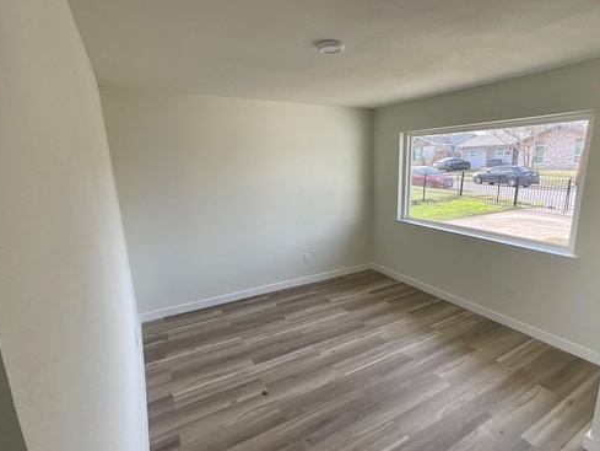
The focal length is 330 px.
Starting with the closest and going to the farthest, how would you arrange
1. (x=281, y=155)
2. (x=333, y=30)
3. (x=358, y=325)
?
(x=333, y=30), (x=358, y=325), (x=281, y=155)

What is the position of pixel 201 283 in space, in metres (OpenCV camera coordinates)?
(-1.08, 0.66, 3.82)

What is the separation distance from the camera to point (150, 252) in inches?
139

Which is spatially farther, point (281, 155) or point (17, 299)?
point (281, 155)

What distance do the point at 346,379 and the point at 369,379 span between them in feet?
0.58

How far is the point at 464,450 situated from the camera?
1.75 metres

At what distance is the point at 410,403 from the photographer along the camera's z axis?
2142 mm

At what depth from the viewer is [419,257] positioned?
3964 mm

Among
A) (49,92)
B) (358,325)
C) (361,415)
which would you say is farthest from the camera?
(358,325)

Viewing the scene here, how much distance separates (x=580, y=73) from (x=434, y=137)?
1.58m

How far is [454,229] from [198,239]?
286 cm

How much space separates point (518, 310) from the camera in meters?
2.88

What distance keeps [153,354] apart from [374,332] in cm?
198

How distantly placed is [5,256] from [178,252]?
3.33 m

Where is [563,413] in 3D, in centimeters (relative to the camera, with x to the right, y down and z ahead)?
(172, 122, 193)

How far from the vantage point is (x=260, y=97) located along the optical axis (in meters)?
3.60

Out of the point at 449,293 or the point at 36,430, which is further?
the point at 449,293

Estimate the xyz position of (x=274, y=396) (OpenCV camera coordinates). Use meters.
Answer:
(-0.17, 1.21, 2.33)

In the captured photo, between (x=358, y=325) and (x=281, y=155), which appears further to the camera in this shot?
(x=281, y=155)

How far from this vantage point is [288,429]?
2.03 metres

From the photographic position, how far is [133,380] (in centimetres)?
189

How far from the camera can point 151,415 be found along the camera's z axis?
2251 mm

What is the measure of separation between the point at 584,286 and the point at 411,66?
2.20 m
